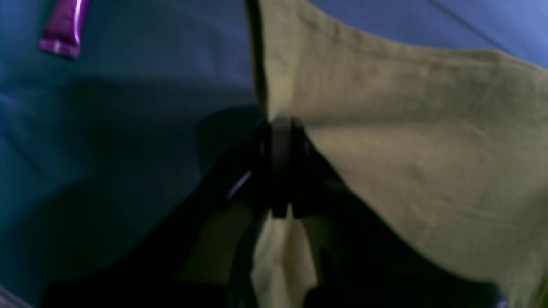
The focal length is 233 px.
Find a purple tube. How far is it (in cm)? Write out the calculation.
Position in the image: (64, 25)
Endpoints: (47, 23), (82, 29)
Span in pixels = sqrt((82 - 47)^2 + (29 - 23)^2) = 36 px
True span ≈ 2.0 cm
Distance from the camera = focal length * true span / span in pixels = 233 * 2.0 / 36 = 12.9 cm
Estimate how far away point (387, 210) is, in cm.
16.2
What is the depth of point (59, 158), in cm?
13.6
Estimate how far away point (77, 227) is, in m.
0.134
